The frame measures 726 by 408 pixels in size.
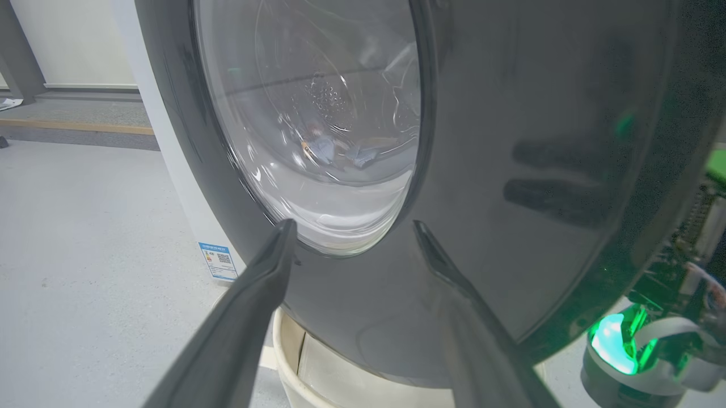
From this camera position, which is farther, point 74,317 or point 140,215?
point 140,215

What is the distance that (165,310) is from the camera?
0.599m

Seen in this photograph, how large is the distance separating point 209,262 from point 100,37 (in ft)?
4.297

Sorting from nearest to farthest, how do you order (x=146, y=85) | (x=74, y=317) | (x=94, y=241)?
(x=146, y=85), (x=74, y=317), (x=94, y=241)

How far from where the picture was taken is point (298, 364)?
0.400 m

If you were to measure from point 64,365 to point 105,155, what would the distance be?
105.3 centimetres

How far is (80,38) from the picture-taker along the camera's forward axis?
1173 millimetres

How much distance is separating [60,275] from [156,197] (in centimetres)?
35.6

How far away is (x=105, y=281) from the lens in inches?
25.87

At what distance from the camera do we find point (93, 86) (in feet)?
4.312

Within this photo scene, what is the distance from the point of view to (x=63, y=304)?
1.963 ft

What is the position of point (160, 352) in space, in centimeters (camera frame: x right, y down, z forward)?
(-38.9, 30.0, 52.3)

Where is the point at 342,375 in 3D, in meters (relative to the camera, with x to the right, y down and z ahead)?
(-0.029, 0.271, 0.419)

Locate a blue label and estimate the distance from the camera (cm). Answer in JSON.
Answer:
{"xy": [219, 260], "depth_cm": 59.0}

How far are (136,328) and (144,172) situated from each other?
77.1 cm

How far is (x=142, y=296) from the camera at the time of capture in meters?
0.628

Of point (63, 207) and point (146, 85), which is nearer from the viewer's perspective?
point (146, 85)

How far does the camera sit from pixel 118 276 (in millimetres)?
672
